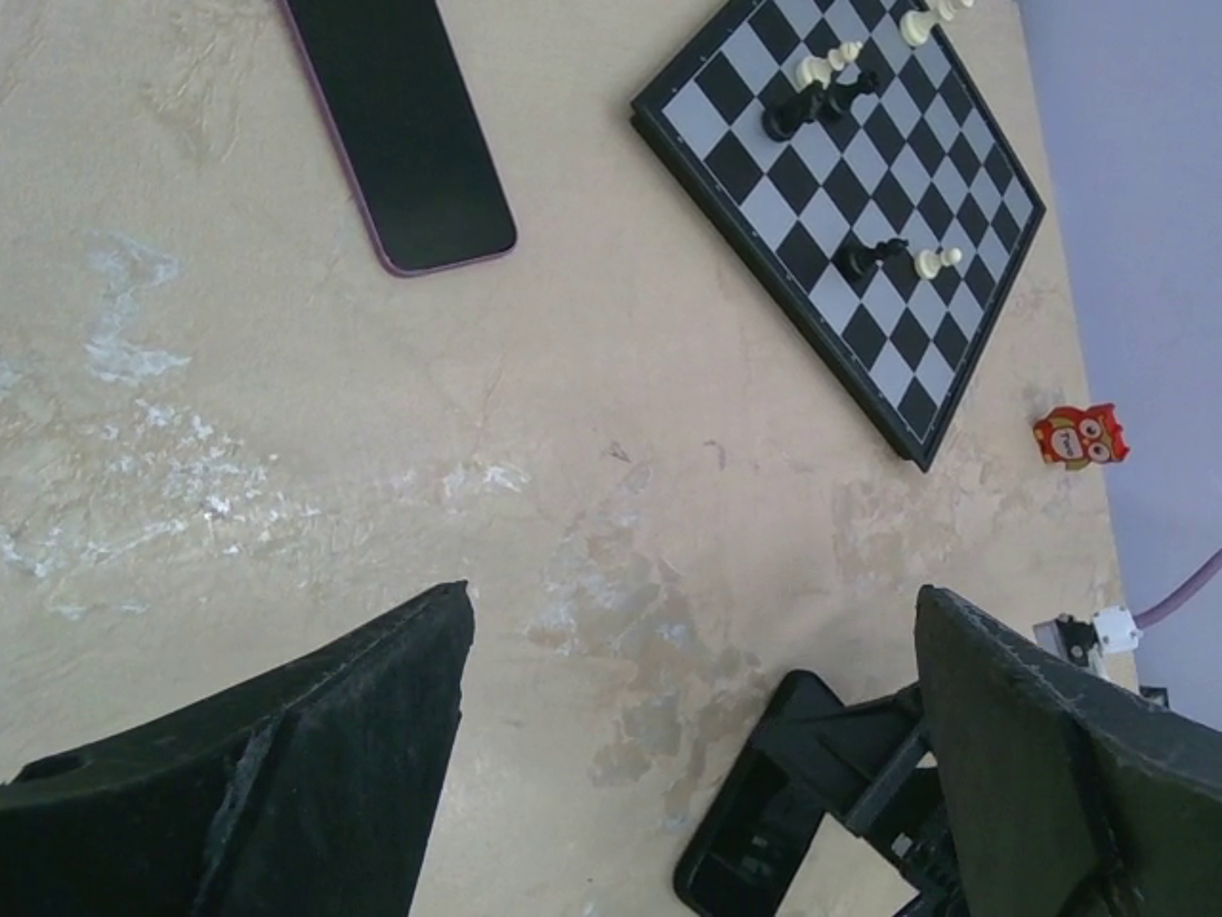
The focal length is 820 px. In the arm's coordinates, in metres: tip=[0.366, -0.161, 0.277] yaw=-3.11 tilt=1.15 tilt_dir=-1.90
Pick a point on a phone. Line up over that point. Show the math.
Phone: at (377, 48)
Spot straight below the gripper: (332, 608)
Offset right in the image: about -0.007 m, after correcting for the viewing angle (in raw pixels, the point is right of the landing spot)
Offset up in the image: about 0.255 m
Image right, in the arm's axes = (cos(yaw), sin(yaw)) = (cos(-3.11), sin(-3.11)) = (-1.000, -0.032)
Image up, in the arm's axes = (-sin(yaw), cos(yaw)) = (0.032, -1.000)
Move = offset right * image right + offset up * image up = -0.007 * (-1.000, -0.032) + 0.255 * (0.032, -1.000) = (0.015, -0.255) m
New position = tip + move = (0.366, -0.161) + (0.015, -0.255) = (0.381, -0.416) m
Distance to move = sqrt(0.015^2 + (-0.255)^2) = 0.255 m
Lined up to begin with (within 0.02 m)? 0.255 >= 0.02, so no
